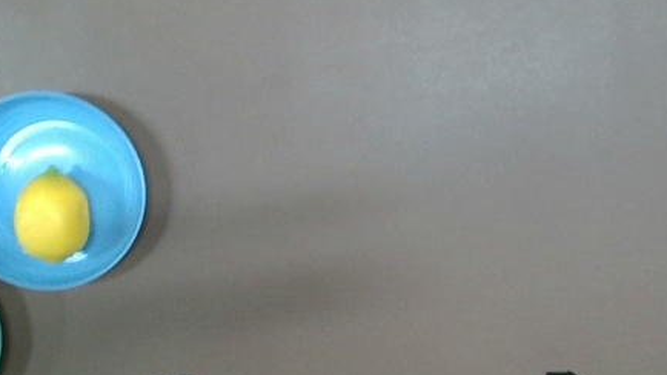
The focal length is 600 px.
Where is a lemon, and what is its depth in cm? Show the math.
Position in the image: (54, 205)
Opposite edges: (24, 247), (82, 189)
Apparent size = sqrt((82 - 24)^2 + (247 - 189)^2) = 82 px
Physical size: about 7.3 cm
Depth = focal length * physical size / apparent size = 600 * 7.3 / 82 = 53.4 cm
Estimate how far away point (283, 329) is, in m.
0.629
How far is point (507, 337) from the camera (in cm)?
63.8
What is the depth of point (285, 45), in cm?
60.7
